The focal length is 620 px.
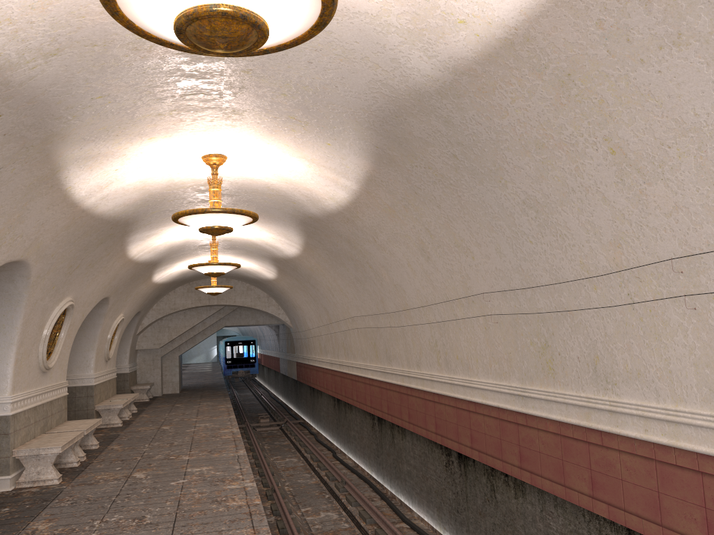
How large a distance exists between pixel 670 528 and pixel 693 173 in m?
2.39

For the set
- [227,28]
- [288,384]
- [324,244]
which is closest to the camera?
[227,28]

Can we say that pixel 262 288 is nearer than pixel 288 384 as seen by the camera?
Yes

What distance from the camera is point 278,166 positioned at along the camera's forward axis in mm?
7623

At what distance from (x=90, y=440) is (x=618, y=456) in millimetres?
9575

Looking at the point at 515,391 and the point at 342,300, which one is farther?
the point at 342,300

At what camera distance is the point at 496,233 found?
221 inches

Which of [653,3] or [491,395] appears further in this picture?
[491,395]

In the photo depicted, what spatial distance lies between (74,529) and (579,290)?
212 inches

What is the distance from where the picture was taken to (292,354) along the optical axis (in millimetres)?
23288

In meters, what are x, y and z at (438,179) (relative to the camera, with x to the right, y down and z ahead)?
(0.76, -0.83, 5.79)

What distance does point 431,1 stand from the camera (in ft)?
12.1

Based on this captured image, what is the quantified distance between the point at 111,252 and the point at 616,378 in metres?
8.44

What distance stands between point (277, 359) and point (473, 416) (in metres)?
22.7

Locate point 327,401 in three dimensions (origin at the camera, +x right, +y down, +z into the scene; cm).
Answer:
(-82, 371, 1708)

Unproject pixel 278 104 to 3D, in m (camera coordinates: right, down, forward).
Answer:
(-0.73, -1.51, 5.74)

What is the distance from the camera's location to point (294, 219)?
398 inches

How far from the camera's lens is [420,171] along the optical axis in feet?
19.3

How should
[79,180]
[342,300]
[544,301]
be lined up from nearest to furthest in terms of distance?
[544,301], [79,180], [342,300]

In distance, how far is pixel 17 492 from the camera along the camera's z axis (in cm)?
797

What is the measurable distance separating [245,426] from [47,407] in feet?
33.9

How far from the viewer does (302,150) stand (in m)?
6.84

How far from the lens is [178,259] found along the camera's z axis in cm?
1508
